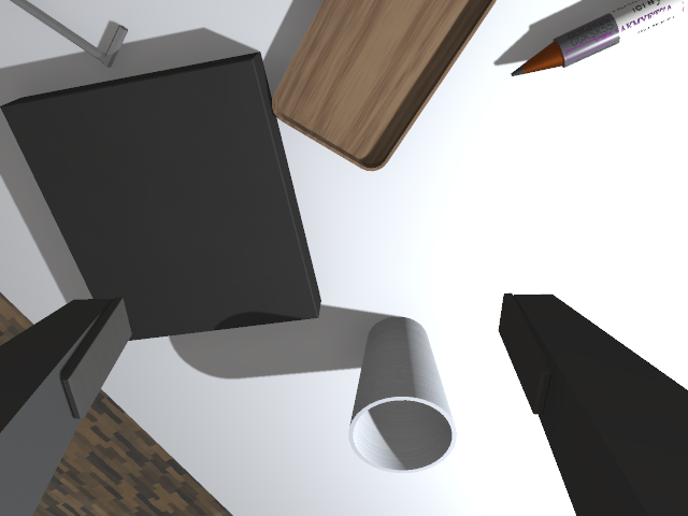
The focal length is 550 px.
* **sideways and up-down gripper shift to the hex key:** left: 16.3cm, up: 1.7cm
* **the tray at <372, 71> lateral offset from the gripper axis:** right: 2.4cm
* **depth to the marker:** 31.4cm
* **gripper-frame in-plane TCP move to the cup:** right: 4.9cm, down: 24.7cm
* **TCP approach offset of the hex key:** 28.2cm
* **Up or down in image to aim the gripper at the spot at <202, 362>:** down
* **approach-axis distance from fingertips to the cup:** 22.0cm
